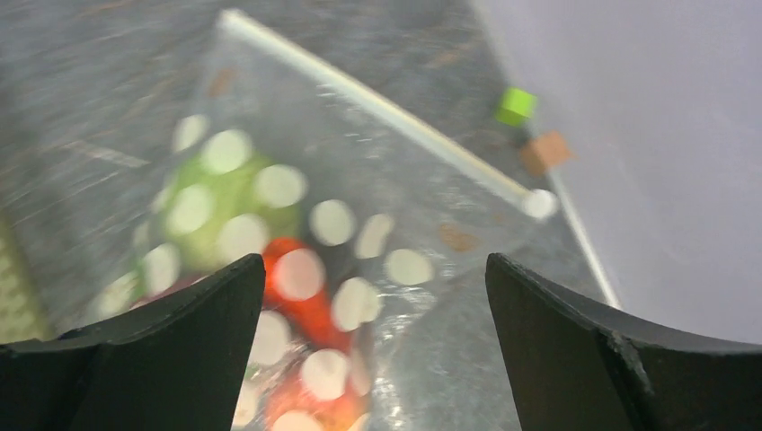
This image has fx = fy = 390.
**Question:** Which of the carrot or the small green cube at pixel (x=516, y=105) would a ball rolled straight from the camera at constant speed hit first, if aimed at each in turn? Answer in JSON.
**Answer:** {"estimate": "the carrot"}

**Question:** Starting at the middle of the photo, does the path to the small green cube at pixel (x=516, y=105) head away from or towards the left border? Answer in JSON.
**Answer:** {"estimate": "away from"}

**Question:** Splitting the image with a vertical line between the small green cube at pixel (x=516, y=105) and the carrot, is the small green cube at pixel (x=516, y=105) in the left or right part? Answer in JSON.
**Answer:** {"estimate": "right"}

